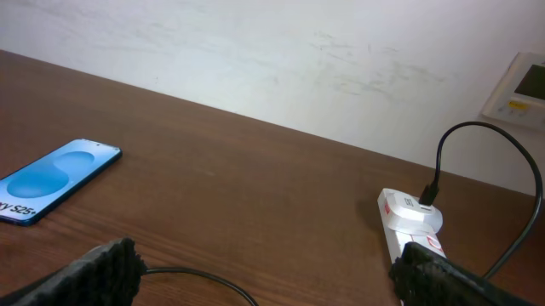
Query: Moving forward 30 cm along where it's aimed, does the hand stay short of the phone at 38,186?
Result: Nope
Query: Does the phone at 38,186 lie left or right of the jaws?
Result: Left
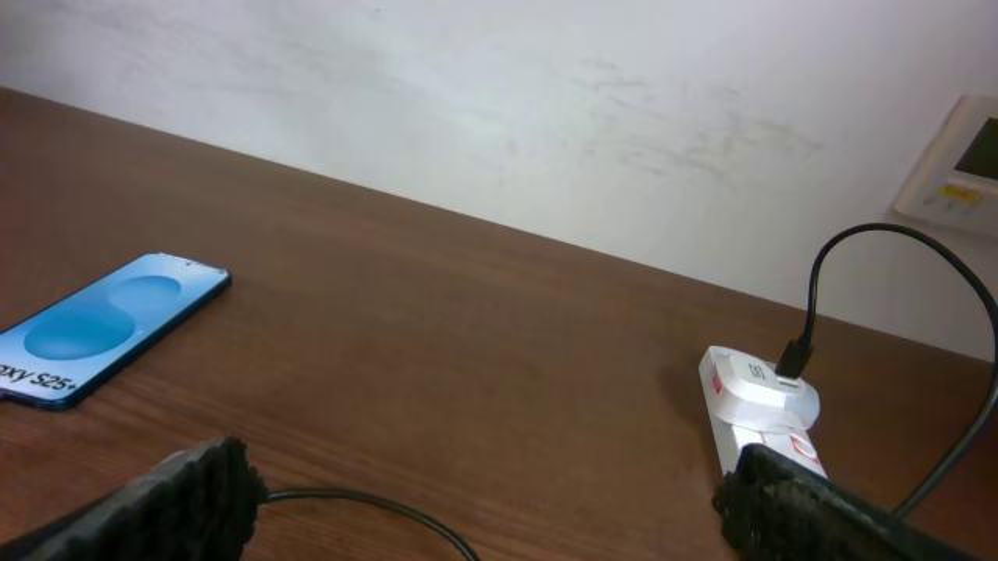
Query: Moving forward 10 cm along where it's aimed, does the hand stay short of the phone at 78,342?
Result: Yep
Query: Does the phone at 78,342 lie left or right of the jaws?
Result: Left
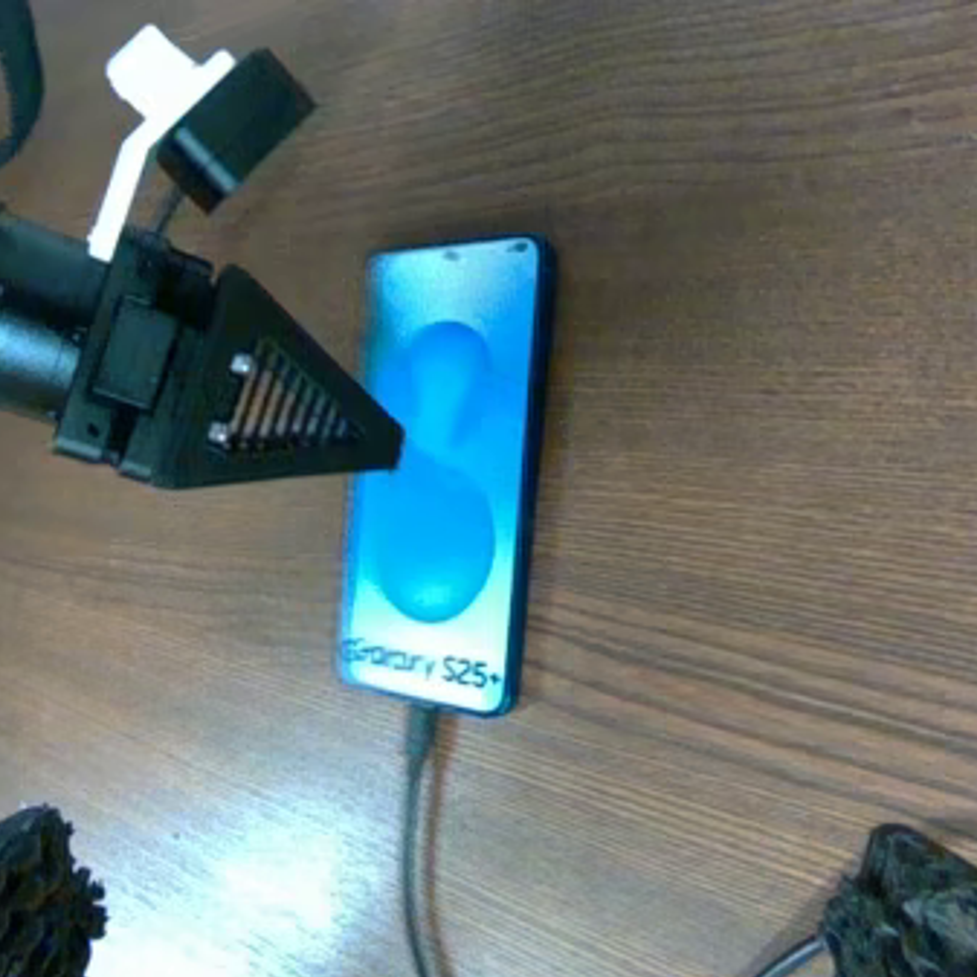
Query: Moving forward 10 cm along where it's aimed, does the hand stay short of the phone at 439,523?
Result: Yep
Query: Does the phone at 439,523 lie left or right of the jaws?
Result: Left
